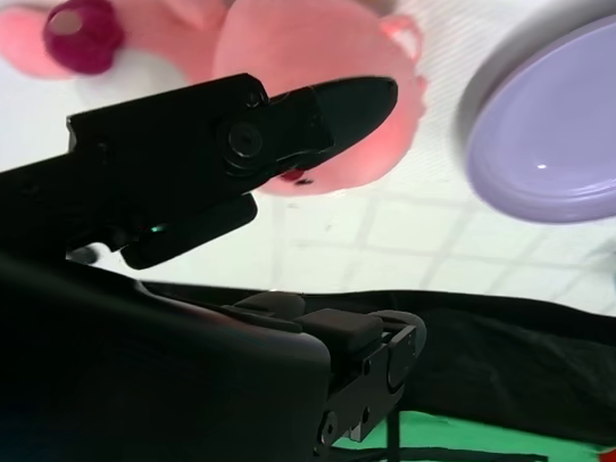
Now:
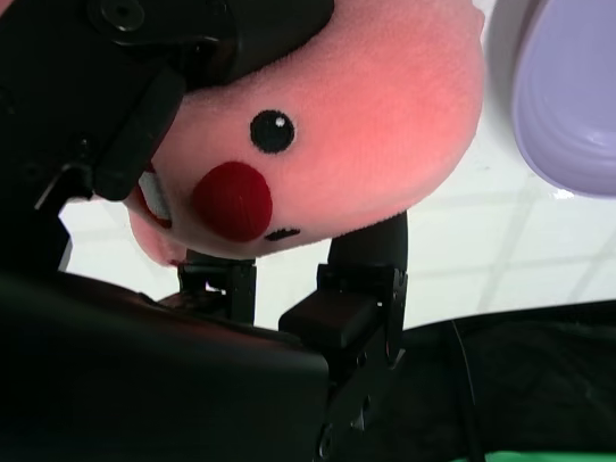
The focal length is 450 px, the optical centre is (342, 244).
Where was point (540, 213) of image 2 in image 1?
[476, 220]
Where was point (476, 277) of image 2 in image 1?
[422, 259]
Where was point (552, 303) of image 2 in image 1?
[475, 292]
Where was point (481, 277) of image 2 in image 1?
[425, 260]
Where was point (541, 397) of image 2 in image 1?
[454, 374]
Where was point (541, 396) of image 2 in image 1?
[455, 373]
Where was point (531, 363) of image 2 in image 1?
[452, 345]
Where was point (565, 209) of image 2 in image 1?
[494, 222]
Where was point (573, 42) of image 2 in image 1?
[513, 115]
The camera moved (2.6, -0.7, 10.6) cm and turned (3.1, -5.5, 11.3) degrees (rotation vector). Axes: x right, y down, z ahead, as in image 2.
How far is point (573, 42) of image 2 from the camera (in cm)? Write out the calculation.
In image 1: (513, 115)
Lens distortion: small
Without the rotation = (513, 115) rotated by (-3.1, 5.5, -11.3) degrees = (533, 101)
Disparity in y = 101 - 42 = 59 px
Pixels from centre = 101 - 244 = -143 px
Depth = (focal length * move down - pixels from centre * move ahead) / disparity = (450 * (-0.7) - (-143) * 10.6) / 59 = (-315 - (-1515.8)) / 59 = 1200.8 / 59 = 20.4 cm
